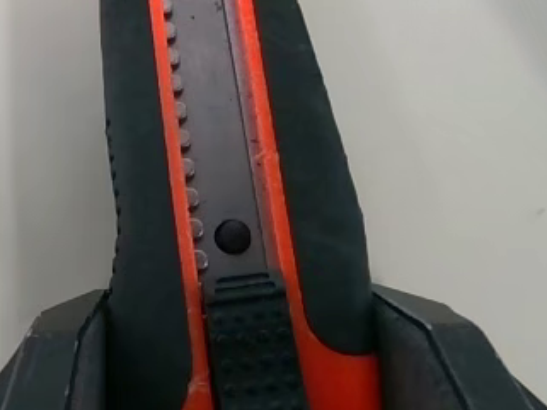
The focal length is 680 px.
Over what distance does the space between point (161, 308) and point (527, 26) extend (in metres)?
0.088

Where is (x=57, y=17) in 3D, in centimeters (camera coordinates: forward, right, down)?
(11.5, -3.7, -3.2)

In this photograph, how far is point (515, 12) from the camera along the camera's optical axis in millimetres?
133

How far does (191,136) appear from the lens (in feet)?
0.329

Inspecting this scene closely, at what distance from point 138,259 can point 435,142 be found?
0.174 ft

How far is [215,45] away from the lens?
0.107 metres

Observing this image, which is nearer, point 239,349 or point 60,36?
point 239,349

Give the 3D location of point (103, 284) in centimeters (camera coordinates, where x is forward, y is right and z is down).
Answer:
(9.5, -2.5, 1.2)

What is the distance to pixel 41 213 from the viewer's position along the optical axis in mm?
101

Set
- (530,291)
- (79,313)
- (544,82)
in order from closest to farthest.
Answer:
(79,313), (530,291), (544,82)

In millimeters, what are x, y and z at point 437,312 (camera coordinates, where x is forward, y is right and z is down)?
(86, 20, 14)

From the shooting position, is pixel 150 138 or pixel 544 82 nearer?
pixel 150 138

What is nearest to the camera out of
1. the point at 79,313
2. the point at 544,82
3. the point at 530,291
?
the point at 79,313

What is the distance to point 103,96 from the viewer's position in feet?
0.356

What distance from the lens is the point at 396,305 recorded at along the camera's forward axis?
88 mm

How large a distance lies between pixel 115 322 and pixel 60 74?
46mm

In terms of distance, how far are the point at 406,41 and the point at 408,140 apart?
0.020m

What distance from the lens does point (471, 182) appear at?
114 mm

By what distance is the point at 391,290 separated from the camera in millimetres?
99

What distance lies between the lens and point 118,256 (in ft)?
0.303

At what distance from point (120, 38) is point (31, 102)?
18mm

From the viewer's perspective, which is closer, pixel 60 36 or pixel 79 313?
pixel 79 313
